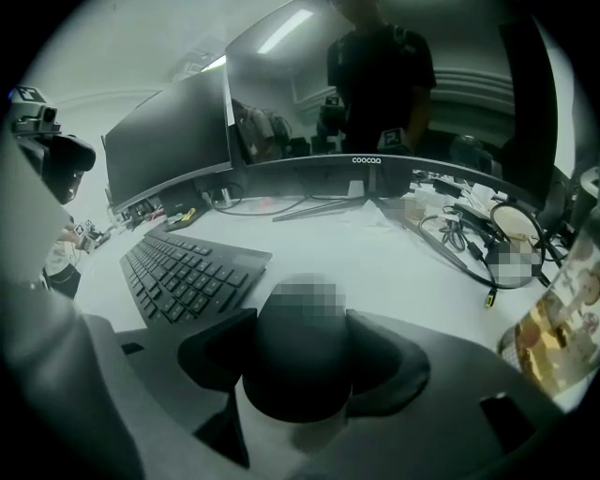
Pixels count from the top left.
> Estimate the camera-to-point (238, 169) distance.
Around 33.8 cm
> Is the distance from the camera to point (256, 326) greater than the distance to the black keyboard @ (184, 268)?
No
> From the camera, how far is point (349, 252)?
Around 17.4 cm
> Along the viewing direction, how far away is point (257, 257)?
Around 15.0 cm
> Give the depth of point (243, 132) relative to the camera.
Around 28.3 cm
